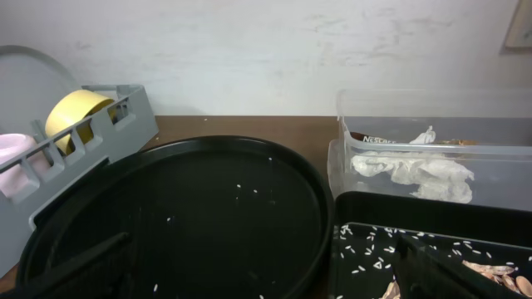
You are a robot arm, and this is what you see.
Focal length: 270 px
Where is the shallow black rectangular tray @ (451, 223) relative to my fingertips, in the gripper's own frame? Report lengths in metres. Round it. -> 0.20 to the right, then 0.12 down, then 0.16 forward
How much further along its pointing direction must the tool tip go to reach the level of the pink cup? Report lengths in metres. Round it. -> 0.24
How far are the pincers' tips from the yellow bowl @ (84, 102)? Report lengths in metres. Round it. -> 0.45
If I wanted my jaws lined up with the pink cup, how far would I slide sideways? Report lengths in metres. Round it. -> 0.32 to the left
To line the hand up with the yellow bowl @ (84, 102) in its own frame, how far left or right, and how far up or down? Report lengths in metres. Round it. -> 0.29 to the left, then 0.04 down
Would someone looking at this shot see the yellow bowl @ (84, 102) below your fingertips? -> no
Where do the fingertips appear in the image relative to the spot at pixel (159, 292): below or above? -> above
